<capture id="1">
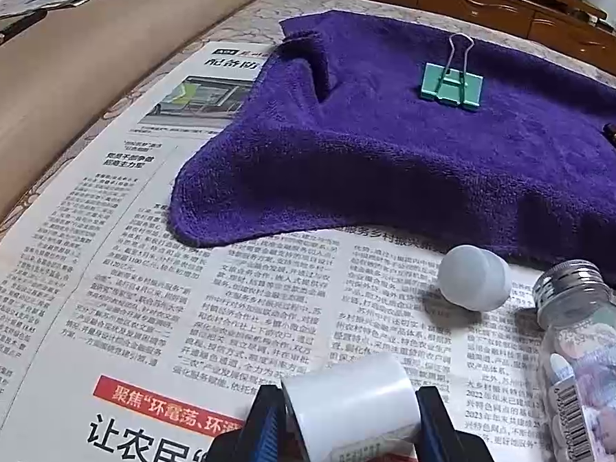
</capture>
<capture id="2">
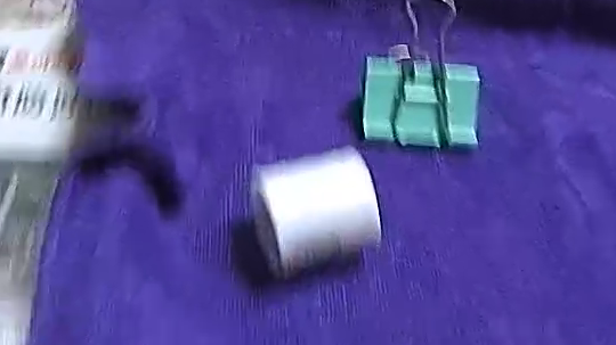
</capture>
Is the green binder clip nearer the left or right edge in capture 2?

right

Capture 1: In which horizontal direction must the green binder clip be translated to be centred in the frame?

left

